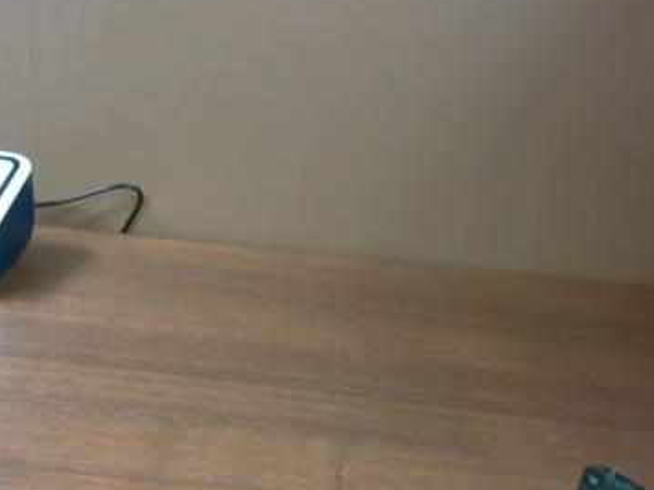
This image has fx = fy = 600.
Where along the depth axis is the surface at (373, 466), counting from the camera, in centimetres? Roughly 35.9 centimetres.
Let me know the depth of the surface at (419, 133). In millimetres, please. Roughly 605 millimetres.
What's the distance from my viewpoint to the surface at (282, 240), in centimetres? Roughly 63.9 centimetres.
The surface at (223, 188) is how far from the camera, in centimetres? Roughly 61.3 centimetres.
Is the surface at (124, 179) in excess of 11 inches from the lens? Yes.
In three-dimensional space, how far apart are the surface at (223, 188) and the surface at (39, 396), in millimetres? Roughly 300 millimetres.
